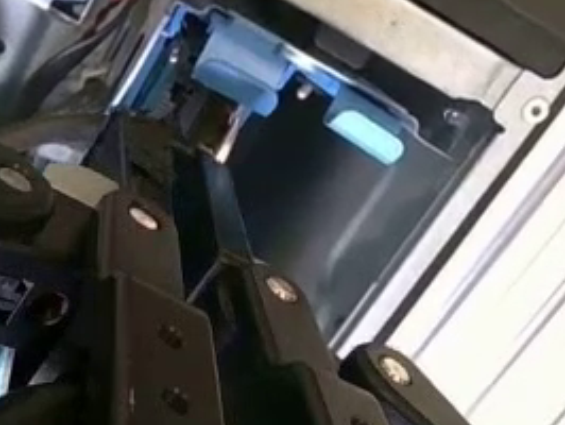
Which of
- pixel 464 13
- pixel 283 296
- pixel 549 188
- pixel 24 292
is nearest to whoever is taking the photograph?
pixel 24 292

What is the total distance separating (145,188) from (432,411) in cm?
5.3

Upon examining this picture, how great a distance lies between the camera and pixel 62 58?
22.3 centimetres

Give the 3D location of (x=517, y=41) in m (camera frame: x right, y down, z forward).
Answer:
(0.043, -0.032, 0.165)

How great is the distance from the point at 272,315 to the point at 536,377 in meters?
0.314

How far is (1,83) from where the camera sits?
30.8cm

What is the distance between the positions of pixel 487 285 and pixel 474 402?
0.059 meters

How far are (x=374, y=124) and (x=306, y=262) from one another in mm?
68

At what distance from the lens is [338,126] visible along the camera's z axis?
0.177m

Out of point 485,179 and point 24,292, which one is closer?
point 24,292

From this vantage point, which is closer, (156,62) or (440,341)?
(156,62)

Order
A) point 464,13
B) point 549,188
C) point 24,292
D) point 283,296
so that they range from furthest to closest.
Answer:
point 549,188
point 464,13
point 283,296
point 24,292

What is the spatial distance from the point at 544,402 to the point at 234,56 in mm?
302

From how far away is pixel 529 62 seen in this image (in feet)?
0.547

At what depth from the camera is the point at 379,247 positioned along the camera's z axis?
0.674 feet

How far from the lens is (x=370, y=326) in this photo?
0.620 ft

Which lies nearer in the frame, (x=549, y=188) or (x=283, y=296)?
(x=283, y=296)

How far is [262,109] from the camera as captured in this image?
0.167 meters

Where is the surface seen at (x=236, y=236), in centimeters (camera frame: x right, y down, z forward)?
(-0.8, 0.4, 13.7)

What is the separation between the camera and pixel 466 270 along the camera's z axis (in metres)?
0.374

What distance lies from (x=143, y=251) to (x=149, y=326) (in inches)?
0.81

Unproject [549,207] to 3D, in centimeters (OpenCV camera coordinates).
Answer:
(10.8, -0.2, 37.2)

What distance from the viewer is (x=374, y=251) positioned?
206 mm
